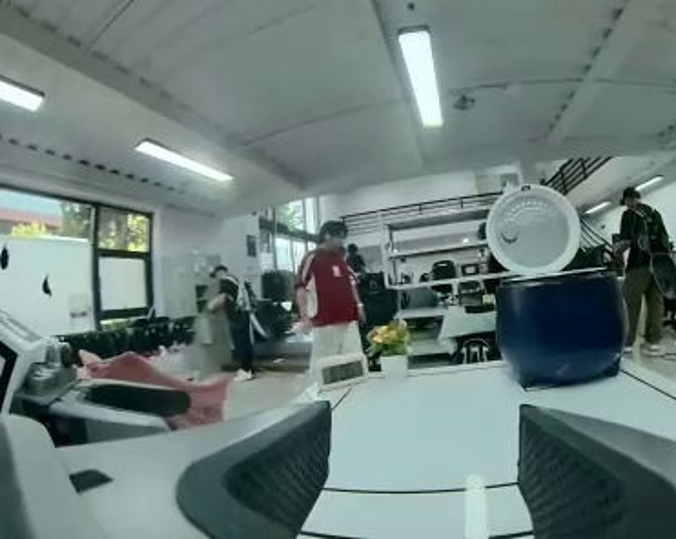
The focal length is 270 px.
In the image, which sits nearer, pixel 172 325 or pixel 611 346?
pixel 611 346

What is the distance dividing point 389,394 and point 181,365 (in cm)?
371.7

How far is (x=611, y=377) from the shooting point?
33.6cm

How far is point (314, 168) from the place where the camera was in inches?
159.62

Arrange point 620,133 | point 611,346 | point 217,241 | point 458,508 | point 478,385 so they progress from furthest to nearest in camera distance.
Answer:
point 217,241 → point 620,133 → point 478,385 → point 611,346 → point 458,508

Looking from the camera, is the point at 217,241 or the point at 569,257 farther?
the point at 217,241

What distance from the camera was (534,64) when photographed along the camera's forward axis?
5.633ft

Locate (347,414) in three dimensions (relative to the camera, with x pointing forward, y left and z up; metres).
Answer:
(0.533, -0.007, -0.294)

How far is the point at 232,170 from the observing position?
364.5 cm

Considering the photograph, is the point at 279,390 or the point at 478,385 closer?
the point at 478,385

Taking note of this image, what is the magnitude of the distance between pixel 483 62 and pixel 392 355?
101.61 inches

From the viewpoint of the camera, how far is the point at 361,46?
1.81 m

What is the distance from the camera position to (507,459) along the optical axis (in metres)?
0.26

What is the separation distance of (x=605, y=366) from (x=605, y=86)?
3.31 meters

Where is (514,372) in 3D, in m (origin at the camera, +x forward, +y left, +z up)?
(0.472, -0.357, -0.222)

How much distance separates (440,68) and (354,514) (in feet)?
9.20

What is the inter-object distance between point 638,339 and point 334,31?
4.27 metres

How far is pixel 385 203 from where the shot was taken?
4.52m

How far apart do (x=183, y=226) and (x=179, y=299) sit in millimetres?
1260

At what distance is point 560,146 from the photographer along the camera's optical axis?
9.478 feet

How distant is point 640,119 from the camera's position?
188.6 cm

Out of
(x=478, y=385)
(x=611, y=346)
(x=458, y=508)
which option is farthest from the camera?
(x=478, y=385)

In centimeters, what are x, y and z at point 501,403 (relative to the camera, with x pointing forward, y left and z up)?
(41.0, -28.6, -25.1)
